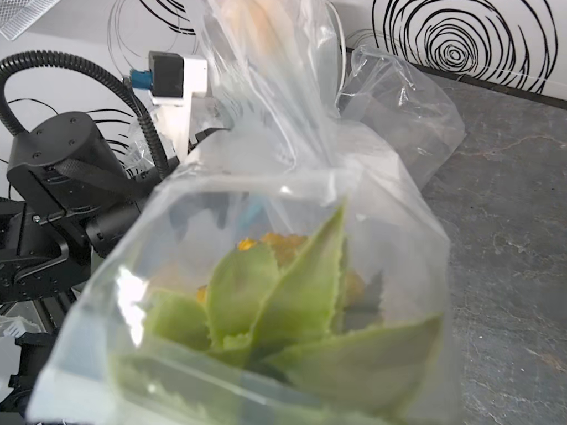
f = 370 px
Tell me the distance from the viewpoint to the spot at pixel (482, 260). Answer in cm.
48.3
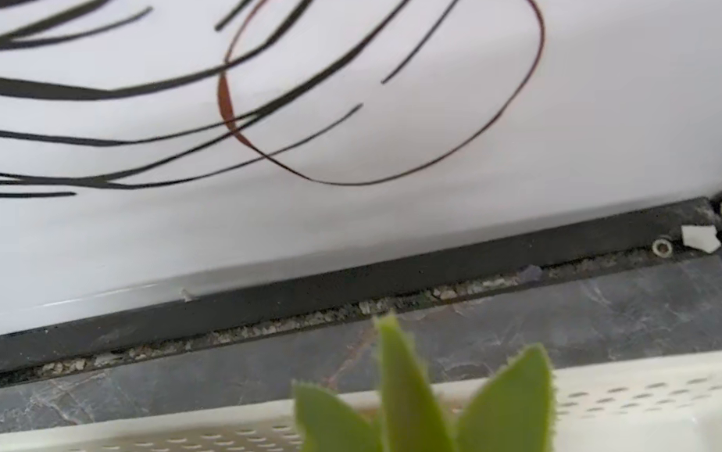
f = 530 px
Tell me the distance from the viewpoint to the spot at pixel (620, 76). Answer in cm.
21.9
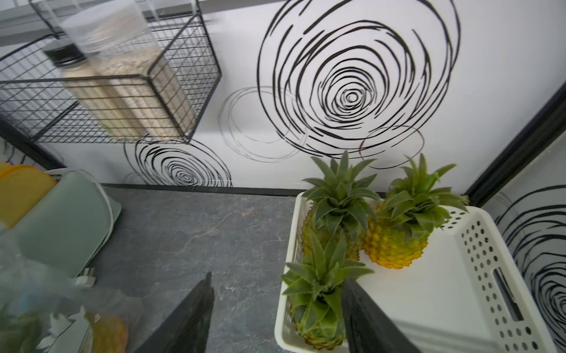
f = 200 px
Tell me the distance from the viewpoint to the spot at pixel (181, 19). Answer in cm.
28.5
